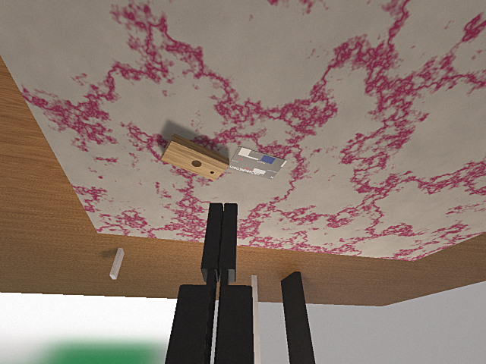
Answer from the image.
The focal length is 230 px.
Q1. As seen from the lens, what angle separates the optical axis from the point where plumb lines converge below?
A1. 52°

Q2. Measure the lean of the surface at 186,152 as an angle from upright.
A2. 90°

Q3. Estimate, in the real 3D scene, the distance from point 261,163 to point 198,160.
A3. 0.10 m

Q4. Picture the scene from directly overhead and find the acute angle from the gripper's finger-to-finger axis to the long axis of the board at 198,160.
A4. 33°

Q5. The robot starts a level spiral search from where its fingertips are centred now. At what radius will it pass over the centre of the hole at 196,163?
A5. 0.15 m

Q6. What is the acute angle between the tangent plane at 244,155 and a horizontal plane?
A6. 0°

